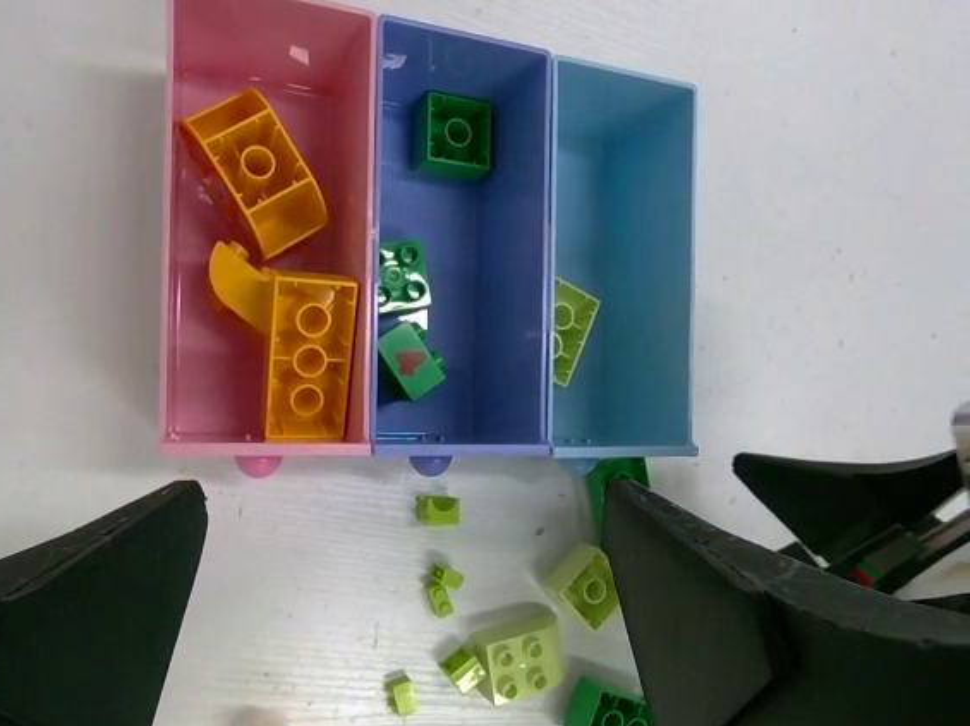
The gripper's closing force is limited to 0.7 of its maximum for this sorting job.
Input: How far should you strafe to line up with the pink bin @ column 200, row 369? In centimetres, please.
Output: 9.3 cm to the left
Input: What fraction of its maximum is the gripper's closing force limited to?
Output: 0.7 of its maximum.
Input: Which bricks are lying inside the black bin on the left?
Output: The bin on the left is pink, not black, and it holds yellow-orange bricks.
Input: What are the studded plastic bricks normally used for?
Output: Building toy structures.
Input: Given the gripper's current pointing direction, how far ahead of the fingertips is the periwinkle bin @ column 491, row 292? In centimetres, please.
Output: 16.7 cm
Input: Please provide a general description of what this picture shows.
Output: The picture shows three adjoining bins in pink, blue and light blue holding toy bricks, with more green bricks lying on a white surface near dark gripper fingers.
Input: How far away from the fingertips is the orange bricks @ column 256, row 165? In centimetres, please.
Output: 17.9 cm
